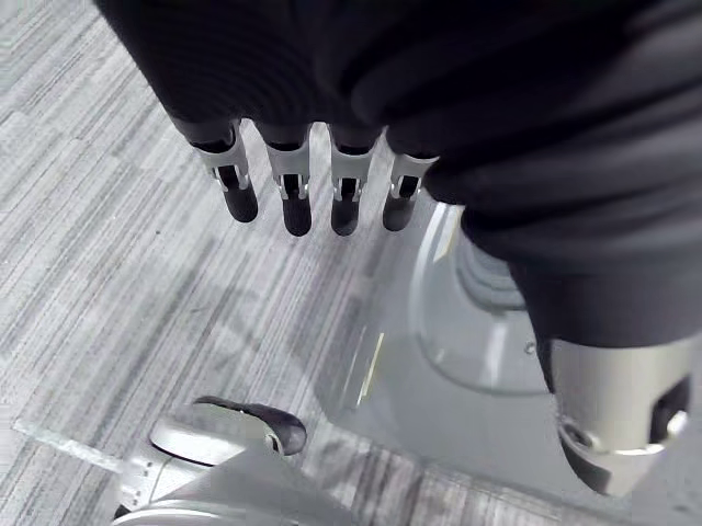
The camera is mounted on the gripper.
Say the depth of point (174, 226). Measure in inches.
It's about 23.0 inches away.

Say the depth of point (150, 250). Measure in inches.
It's about 22.2 inches away.

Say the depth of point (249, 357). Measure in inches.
It's about 21.5 inches away.

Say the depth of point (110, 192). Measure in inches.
It's about 22.7 inches away.

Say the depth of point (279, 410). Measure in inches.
It's about 19.5 inches away.

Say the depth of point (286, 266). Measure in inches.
It's about 23.9 inches away.

